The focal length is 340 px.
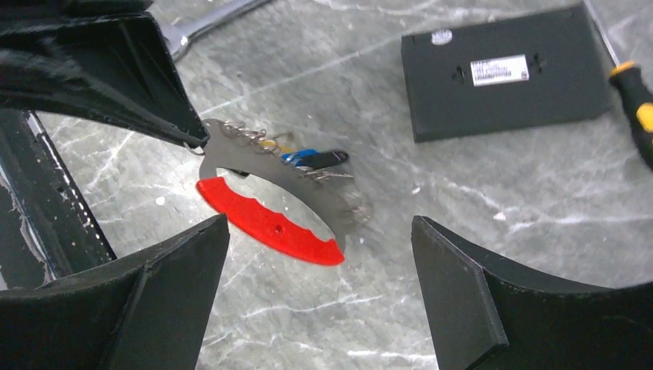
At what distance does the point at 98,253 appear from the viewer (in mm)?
354

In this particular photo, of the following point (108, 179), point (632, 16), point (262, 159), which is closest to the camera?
point (262, 159)

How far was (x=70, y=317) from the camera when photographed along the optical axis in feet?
0.20

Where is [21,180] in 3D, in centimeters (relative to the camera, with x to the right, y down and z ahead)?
(-36.7, -0.3, 39.0)

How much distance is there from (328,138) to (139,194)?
21.4 centimetres

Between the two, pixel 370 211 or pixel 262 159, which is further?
pixel 370 211

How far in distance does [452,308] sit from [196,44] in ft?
1.30

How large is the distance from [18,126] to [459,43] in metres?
0.52

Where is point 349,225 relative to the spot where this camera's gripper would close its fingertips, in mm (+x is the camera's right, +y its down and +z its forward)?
(21, 19, 151)

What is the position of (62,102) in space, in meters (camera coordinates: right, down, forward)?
(-0.135, -0.040, 0.166)

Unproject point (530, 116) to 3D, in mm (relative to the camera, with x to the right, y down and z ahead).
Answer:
(166, -56, 279)

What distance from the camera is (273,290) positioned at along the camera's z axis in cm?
31.3

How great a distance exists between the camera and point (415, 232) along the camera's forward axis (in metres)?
0.14

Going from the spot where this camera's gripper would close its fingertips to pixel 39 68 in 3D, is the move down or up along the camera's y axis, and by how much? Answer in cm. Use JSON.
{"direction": "up", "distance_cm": 6.7}

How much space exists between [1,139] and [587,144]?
0.64 m

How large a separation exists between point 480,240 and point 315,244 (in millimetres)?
150

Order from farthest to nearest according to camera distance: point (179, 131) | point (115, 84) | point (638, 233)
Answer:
1. point (638, 233)
2. point (179, 131)
3. point (115, 84)

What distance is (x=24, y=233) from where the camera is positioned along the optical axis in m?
0.37

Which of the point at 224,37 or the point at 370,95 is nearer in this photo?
the point at 370,95

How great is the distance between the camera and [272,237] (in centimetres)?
21.5

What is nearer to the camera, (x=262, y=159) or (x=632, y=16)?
(x=262, y=159)

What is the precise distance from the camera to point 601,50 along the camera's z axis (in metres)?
0.30

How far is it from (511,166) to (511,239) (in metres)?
0.07

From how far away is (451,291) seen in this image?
0.10 metres

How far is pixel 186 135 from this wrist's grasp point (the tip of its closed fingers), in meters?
0.12

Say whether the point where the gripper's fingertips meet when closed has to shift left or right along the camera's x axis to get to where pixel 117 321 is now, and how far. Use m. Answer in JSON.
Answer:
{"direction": "left", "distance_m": 0.042}

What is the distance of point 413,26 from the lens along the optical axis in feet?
1.12
